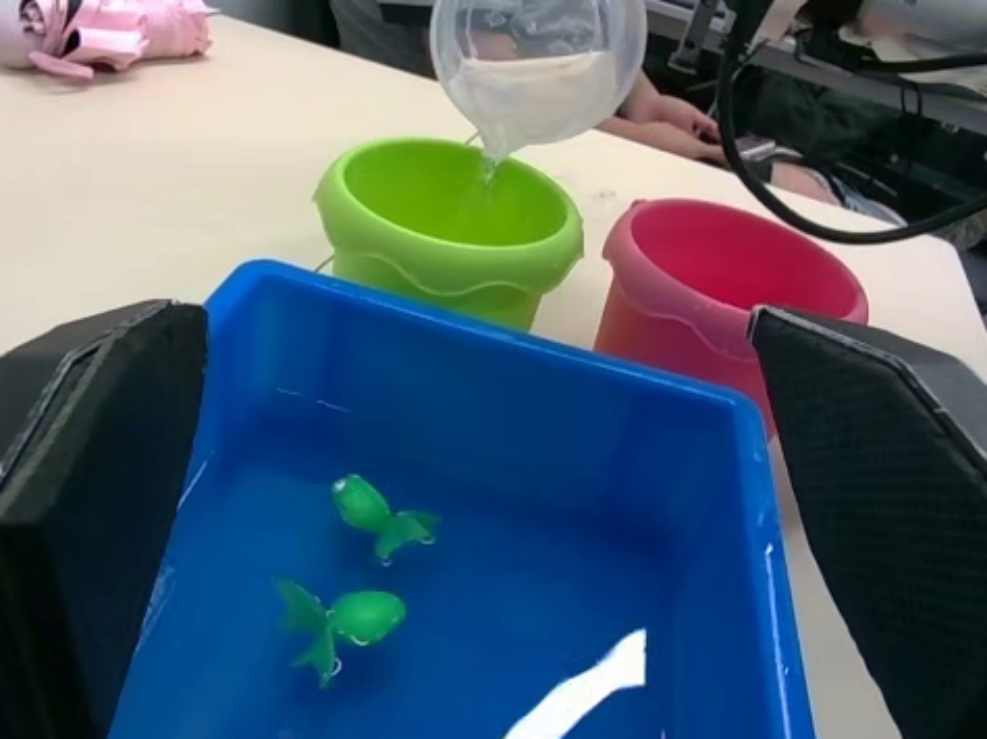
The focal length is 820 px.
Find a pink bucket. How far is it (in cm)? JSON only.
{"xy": [663, 314], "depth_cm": 32.0}
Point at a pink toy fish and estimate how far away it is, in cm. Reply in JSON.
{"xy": [59, 34], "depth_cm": 60.9}
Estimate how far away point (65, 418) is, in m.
0.065
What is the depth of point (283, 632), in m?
0.240
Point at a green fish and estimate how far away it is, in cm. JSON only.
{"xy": [364, 507], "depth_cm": 27.8}
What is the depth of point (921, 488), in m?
0.067
